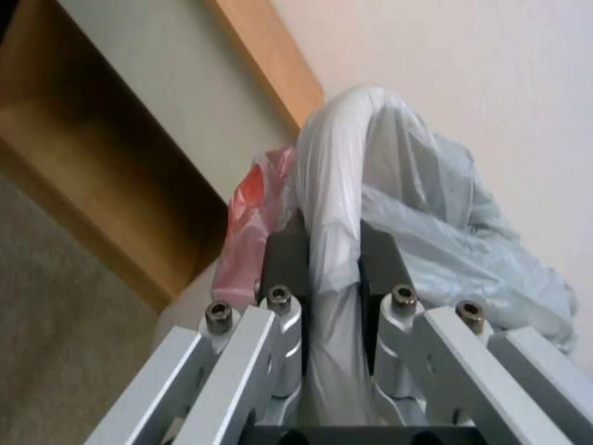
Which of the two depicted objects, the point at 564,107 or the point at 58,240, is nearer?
the point at 58,240

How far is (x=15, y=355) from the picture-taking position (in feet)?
1.432

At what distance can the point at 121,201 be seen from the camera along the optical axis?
0.610m

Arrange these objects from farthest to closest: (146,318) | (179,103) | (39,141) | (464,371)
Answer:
1. (146,318)
2. (39,141)
3. (179,103)
4. (464,371)

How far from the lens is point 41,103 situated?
546mm

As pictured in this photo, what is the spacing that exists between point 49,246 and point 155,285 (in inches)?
7.14

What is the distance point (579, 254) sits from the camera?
843 mm

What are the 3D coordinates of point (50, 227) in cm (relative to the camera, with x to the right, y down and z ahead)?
(-43.8, 0.6, 53.3)

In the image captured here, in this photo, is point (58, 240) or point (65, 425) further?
point (58, 240)

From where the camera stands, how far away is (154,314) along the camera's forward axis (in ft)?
2.071

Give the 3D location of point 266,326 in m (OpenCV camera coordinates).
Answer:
(-0.008, 0.020, 0.079)

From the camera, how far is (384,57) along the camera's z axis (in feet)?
2.249

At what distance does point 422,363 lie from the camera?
80mm

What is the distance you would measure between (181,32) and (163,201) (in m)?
0.388

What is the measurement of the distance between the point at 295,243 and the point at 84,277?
0.589 meters

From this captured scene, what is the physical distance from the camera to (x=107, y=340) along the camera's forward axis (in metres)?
0.544

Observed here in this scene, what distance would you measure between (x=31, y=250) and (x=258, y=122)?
1.366ft

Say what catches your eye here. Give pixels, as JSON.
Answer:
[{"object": "garbage bag", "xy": [346, 186]}]
